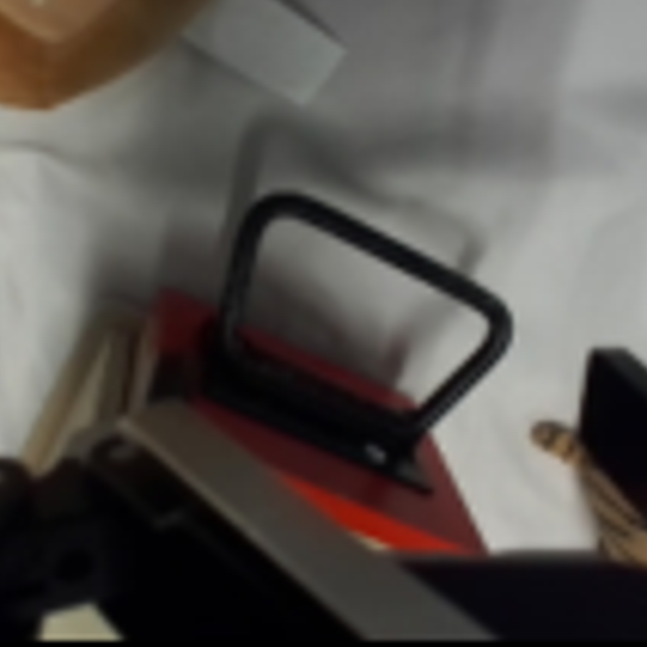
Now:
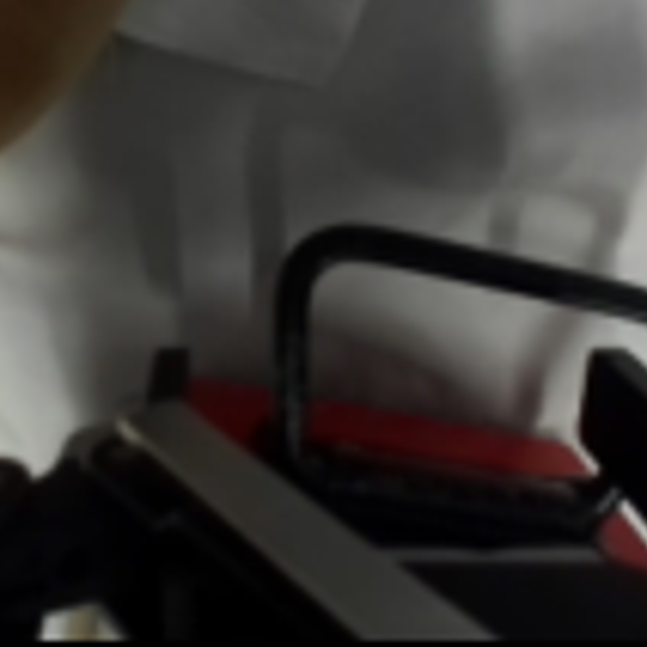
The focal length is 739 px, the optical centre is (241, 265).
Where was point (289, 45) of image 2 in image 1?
[288, 71]
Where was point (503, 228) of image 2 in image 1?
[403, 233]
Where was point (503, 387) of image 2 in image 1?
[381, 350]
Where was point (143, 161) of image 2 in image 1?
[170, 124]
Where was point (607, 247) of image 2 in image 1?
[471, 264]
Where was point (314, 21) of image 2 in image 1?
[308, 59]
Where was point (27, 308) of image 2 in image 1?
[60, 208]
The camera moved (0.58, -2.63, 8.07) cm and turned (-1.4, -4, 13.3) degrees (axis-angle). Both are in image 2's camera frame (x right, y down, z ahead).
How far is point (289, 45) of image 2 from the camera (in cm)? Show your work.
In image 1: (288, 71)
Lens distortion: small
Without the rotation = (288, 71) rotated by (1.4, 4, -13.3) degrees = (291, 39)
Shift in y = 39 - 45 = -6 px, too small to triangulate
Estimated depth ~ 17.9 cm
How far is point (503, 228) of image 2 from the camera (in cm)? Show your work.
In image 1: (403, 233)
Lens distortion: small
Without the rotation = (403, 233) rotated by (1.4, 4, -13.3) degrees = (444, 171)
Shift in x = 444 - 503 = -59 px
Pixels from centre = 444 - 241 = 203 px
Depth = (focal length * move right - pixels from centre * move ahead) / shift = (739 * 0.58 - 203 * 8.07) / (-59) = (428.62 - 1638.21) / (-59) = -1209.59 / (-59) = 20.5 cm
